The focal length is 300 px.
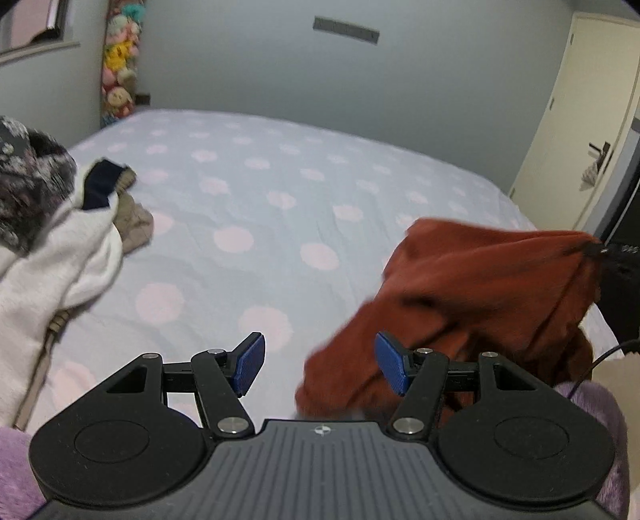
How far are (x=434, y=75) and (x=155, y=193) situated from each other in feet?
5.245

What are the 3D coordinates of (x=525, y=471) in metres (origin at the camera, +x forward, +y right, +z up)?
(0.039, 0.042, -0.041)

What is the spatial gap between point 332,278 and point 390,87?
4.642 ft

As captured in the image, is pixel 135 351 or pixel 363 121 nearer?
pixel 135 351

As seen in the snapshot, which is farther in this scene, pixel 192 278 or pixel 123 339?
pixel 192 278

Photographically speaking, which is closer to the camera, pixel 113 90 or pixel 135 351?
pixel 135 351

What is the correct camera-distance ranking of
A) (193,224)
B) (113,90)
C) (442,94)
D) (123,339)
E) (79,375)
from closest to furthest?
(79,375) < (123,339) < (193,224) < (113,90) < (442,94)

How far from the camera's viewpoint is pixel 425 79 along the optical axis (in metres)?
1.353

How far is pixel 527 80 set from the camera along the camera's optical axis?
1322mm

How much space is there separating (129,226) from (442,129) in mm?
1724

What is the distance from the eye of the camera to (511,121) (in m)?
1.511

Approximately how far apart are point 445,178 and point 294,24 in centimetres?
106.3

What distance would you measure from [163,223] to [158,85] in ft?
4.393

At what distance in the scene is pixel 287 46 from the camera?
46.41 inches

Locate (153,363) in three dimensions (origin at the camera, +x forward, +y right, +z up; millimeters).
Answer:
(86, -54, -30)

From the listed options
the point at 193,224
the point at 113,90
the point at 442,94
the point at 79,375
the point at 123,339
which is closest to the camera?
the point at 79,375

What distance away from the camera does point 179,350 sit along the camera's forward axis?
0.293 metres

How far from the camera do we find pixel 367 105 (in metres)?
1.407

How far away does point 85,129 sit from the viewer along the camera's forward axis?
110.4 cm

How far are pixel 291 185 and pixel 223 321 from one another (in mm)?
410

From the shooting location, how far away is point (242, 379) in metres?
0.099

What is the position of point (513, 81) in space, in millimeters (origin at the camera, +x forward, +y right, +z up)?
(1337, 1277, 1250)

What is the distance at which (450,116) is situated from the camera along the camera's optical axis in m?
1.490
